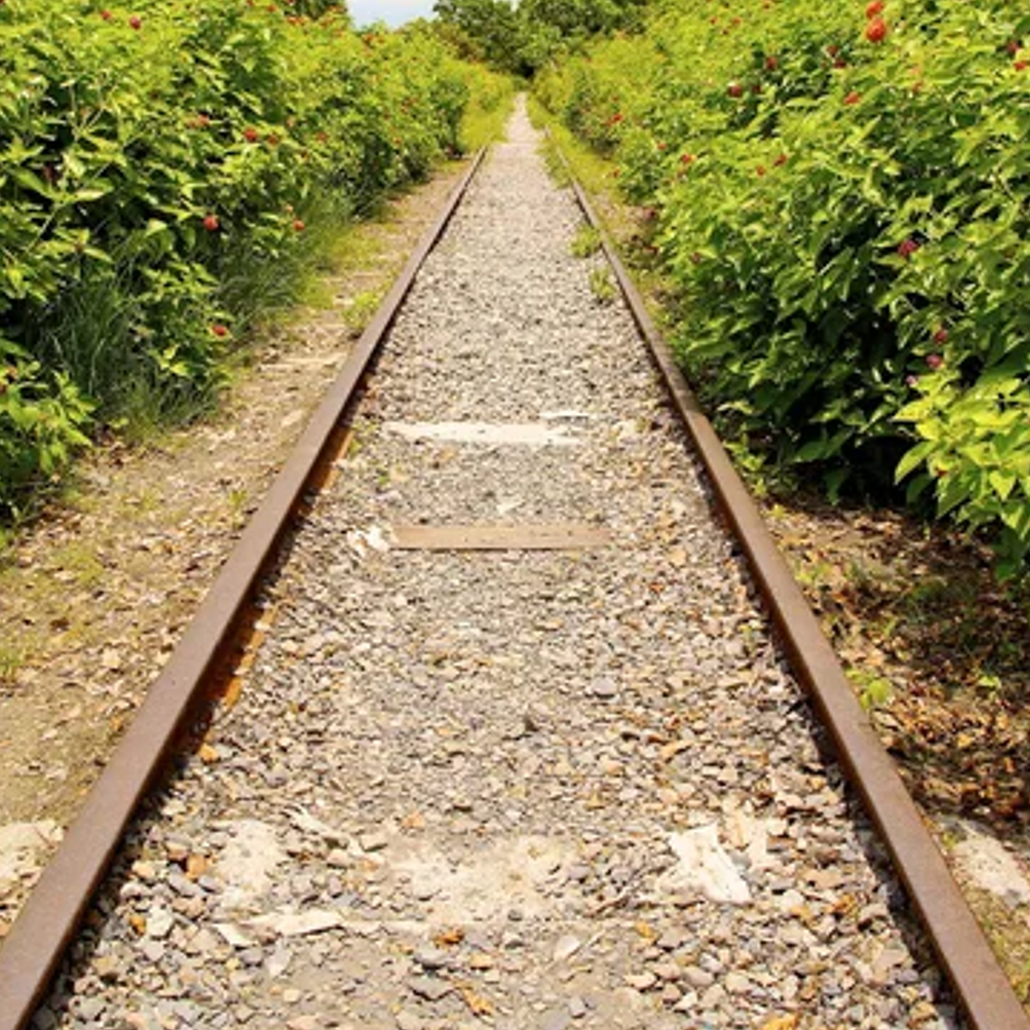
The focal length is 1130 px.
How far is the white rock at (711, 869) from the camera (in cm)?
281.4
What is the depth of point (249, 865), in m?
2.81
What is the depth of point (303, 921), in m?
2.65
